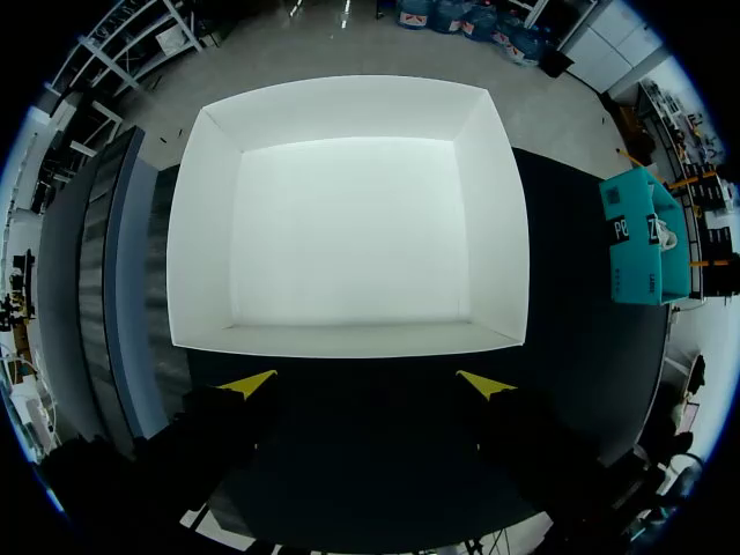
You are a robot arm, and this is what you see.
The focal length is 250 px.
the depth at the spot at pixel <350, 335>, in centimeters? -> It's 29.2 centimeters away.
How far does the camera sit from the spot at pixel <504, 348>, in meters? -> The depth is 0.349 meters.
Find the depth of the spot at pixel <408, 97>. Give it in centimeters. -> Depth: 25.2 centimeters.
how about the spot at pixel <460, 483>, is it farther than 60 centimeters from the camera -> No.
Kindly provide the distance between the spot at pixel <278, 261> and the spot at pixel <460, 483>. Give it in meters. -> They're about 0.548 meters apart.
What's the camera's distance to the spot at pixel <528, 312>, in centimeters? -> The depth is 35.0 centimeters.
